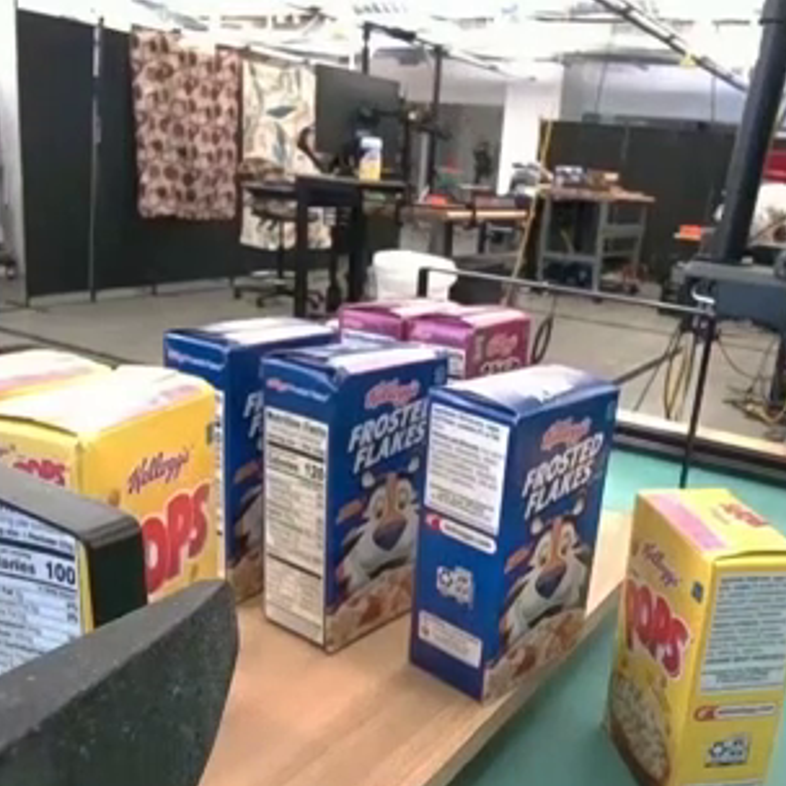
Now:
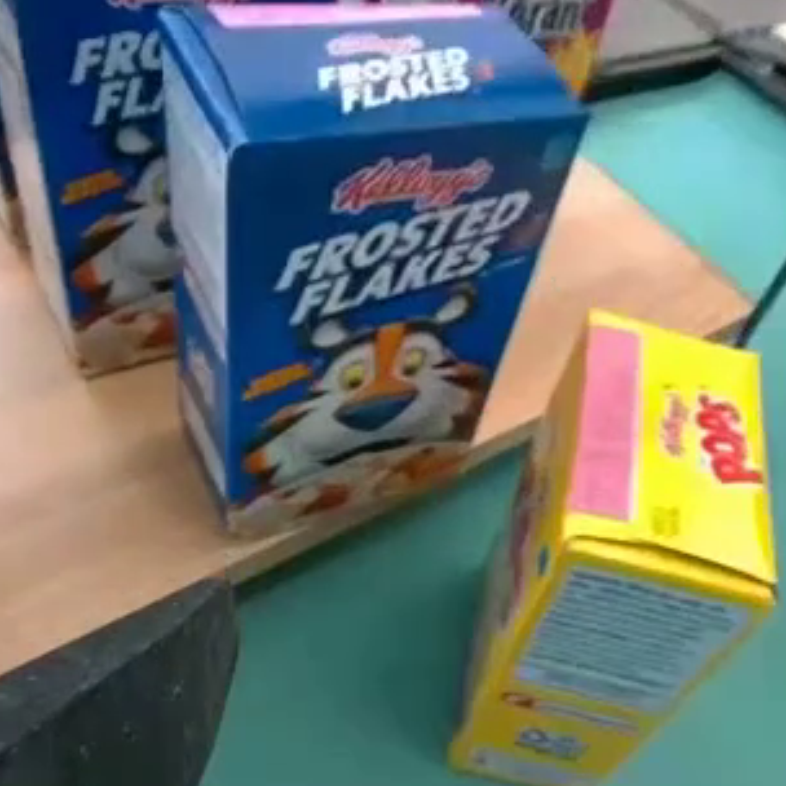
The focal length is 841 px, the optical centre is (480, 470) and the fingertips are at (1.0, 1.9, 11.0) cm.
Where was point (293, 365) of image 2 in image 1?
[523, 547]
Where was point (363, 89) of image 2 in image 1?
[541, 393]
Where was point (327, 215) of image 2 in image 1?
[540, 452]
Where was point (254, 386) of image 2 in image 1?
[508, 563]
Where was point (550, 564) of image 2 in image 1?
[705, 585]
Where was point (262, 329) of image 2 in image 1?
[514, 522]
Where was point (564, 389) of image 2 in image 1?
[643, 538]
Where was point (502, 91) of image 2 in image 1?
[586, 386]
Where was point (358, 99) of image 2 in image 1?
[542, 396]
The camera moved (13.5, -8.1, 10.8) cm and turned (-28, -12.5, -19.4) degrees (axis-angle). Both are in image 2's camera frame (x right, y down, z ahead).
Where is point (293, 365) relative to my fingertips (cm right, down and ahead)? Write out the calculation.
Match in image 1: (523, 547)
Lens distortion: small
Without the rotation = (523, 547) rotated by (28, 12.5, 19.4) degrees = (767, 165)
Shift in x = 767 - 293 = 474 px
Pixels from centre = 767 - 480 = 287 px
Depth = (focal length × move right - pixels from centre × move ahead) / shift = (841 × 13.5 - 287 × 10.8) / 474 = (11353.5 - 3099.6) / 474 = 8253.9 / 474 = 17.4 cm
Right of the camera = (x - centre x) × depth / focal length = (293 - 480) × 17.4 / 841 = -3.9 cm
Down from the camera = (y - centre y) × depth / focal length = (365 - 470) × 17.4 / 841 = -2.2 cm
From the fingertips = (right, down, depth) - fingertips = (-3.9, -2.2, 17.4) - (1.0, 1.9, 11.0) = (-4.9, -4.1, 6.4) cm
Between the fingers? no
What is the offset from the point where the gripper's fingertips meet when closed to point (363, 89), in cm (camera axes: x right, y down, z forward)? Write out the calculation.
Match in image 1: (541, 393)
Lens distortion: small
Without the rotation = (541, 393) rotated by (28, 12.5, 19.4) degrees = (871, -20)
Shift in x = 871 - 363 = 508 px
Pixels from centre = 871 - 480 = 391 px
Depth = (focal length × move right - pixels from centre × move ahead) / shift = (841 × 13.5 - 391 × 10.8) / 508 = (11353.5 - 4222.8) / 508 = 7130.7 / 508 = 14.0 cm
Right of the camera = (x - centre x) × depth / focal length = (363 - 480) × 14.0 / 841 = -1.9 cm
Down from the camera = (y - centre y) × depth / focal length = (89 - 470) × 14.0 / 841 = -6.3 cm
From the fingertips = (right, down, depth) - fingertips = (-1.9, -6.3, 14.0) - (1.0, 1.9, 11.0) = (-2.9, -8.2, 3.0) cm
Between the fingers? no
